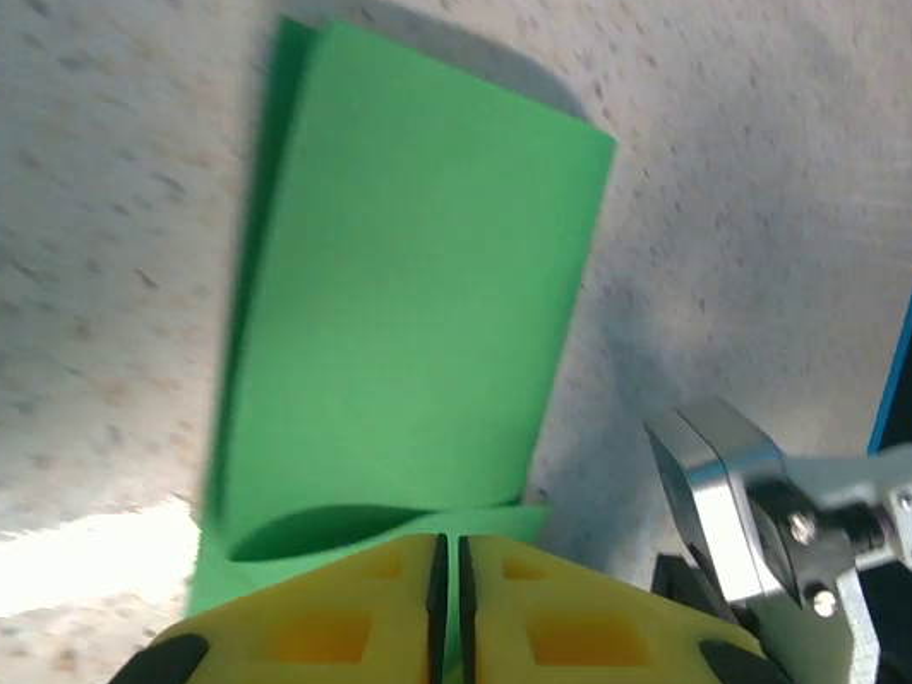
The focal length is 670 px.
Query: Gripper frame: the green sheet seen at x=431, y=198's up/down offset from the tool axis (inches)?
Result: 1.3 in up.
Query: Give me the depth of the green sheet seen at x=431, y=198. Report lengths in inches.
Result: 5.5 in.
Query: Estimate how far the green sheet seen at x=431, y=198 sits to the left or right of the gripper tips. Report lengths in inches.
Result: 0.2 in left.
